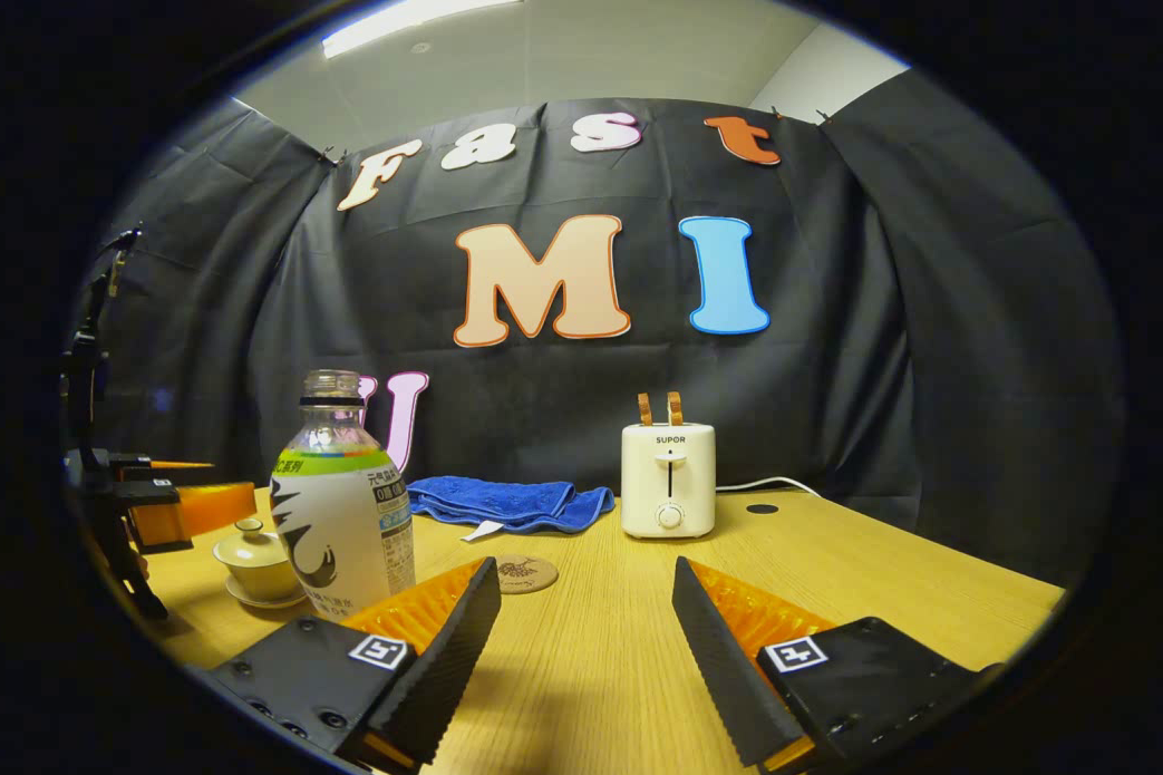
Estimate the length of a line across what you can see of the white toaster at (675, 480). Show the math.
Actual span ≈ 12.4 cm
Edge pixels: (621, 480), (715, 480)
Span in the image = 715 - 621 = 94 px
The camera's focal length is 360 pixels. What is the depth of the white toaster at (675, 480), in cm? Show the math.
Depth = focal length · actual span / span in the image = 360 · 12.4 / 94 = 47.5 cm
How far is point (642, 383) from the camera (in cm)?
71.6
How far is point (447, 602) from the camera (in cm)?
10.2
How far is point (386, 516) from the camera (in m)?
0.12
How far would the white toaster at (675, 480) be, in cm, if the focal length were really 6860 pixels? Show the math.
Depth = focal length · actual span / span in the image = 6860 · 12.4 / 94 = 904.9 cm
